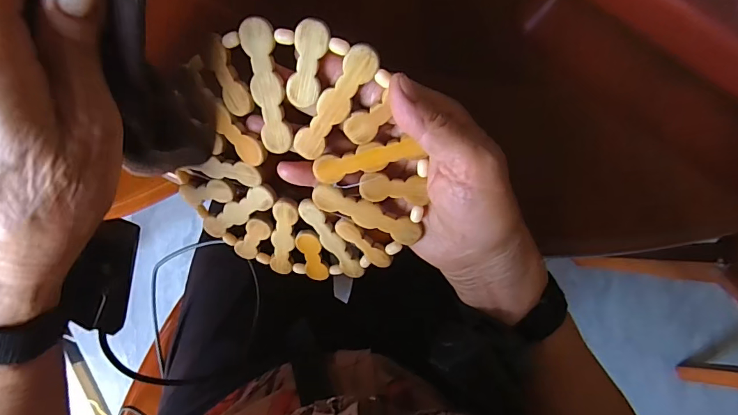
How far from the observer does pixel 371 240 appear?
0.858 feet

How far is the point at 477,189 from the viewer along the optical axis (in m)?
0.22

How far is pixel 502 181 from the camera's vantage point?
21.8 cm

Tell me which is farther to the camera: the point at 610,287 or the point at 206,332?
the point at 610,287

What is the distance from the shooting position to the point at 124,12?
16.7 centimetres

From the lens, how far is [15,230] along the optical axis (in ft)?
0.56

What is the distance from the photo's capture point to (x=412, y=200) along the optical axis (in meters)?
0.24

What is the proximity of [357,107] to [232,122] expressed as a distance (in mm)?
70

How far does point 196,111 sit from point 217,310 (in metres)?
0.27

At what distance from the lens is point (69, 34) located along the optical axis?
6.33 inches

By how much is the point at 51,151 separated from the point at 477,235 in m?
0.20

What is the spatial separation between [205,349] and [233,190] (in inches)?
9.76

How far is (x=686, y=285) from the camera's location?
1107 mm

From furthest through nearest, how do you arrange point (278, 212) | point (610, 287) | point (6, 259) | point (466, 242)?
1. point (610, 287)
2. point (278, 212)
3. point (466, 242)
4. point (6, 259)

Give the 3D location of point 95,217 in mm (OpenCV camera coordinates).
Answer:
(-126, 5, 191)

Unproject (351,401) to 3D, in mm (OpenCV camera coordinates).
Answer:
(-12, 127, 276)

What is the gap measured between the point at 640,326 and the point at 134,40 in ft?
3.98

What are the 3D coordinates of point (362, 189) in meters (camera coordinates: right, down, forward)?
(-0.004, -0.010, 0.245)

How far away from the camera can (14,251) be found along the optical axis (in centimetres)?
17.4

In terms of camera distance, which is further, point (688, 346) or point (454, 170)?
point (688, 346)

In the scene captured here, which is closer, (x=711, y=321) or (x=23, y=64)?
(x=23, y=64)

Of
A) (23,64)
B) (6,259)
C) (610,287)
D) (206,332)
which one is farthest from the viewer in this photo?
(610,287)

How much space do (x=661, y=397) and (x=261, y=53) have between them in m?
1.29
